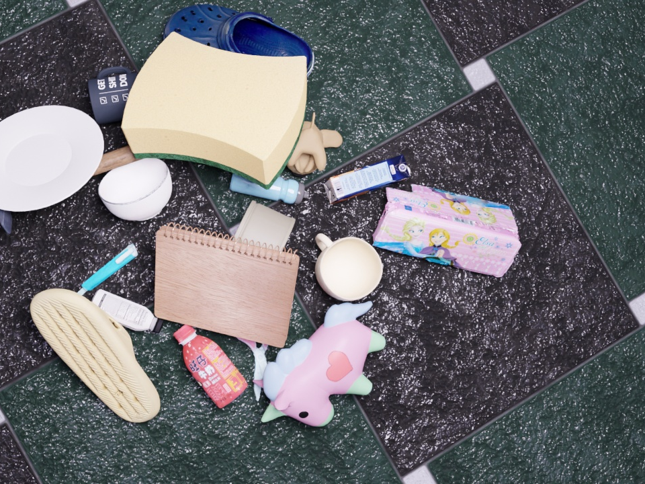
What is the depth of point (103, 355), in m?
0.906
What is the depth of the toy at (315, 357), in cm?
95.9
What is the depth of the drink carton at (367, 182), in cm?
101.7
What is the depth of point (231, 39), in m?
0.952
